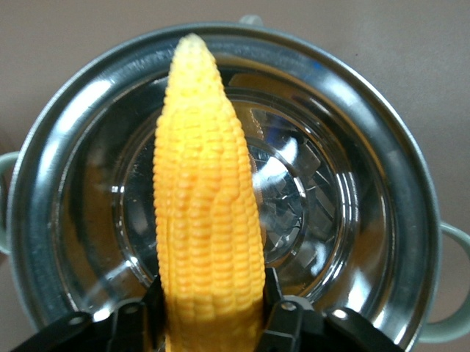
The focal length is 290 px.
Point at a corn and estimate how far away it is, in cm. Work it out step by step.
Pixel: (209, 197)
Edges: (154, 199), (253, 189)
Size in pixels = √((253 − 154)² + (199 − 189)²) = 100 px
Physical size ≈ 4.6 cm
Distance from the camera = focal length × physical size / size in pixels = 290 × 4.6 / 100 = 13.3 cm
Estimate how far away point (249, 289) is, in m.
0.130
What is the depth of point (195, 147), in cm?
12.5
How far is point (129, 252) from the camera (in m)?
0.229
